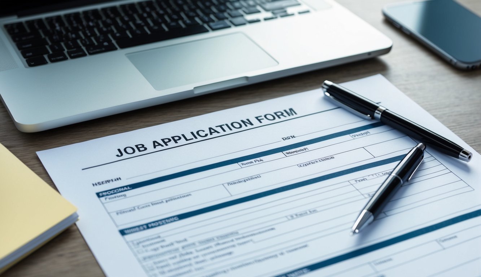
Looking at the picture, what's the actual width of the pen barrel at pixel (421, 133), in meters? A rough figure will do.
0.01 m, roughly.
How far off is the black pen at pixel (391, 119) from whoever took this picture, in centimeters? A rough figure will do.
I'd estimate 56 cm.
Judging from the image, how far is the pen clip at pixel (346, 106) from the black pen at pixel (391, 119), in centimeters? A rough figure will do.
4 cm
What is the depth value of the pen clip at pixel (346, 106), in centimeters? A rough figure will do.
About 57 cm from the camera.
